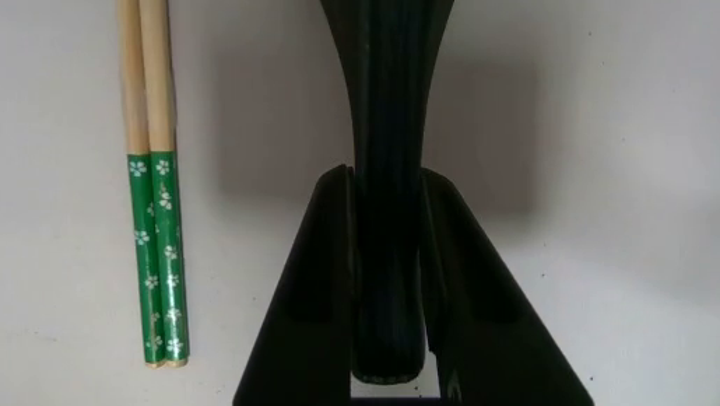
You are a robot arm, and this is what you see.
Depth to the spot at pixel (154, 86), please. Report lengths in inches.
Approximately 5.6in
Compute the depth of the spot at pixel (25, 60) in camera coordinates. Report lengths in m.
Approximately 0.142m
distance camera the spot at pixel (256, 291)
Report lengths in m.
Approximately 0.168m
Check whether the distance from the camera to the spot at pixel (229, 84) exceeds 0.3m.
No
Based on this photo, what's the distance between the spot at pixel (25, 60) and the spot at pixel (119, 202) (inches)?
Approximately 2.1in
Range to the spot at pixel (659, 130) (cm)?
Approximately 15.4cm
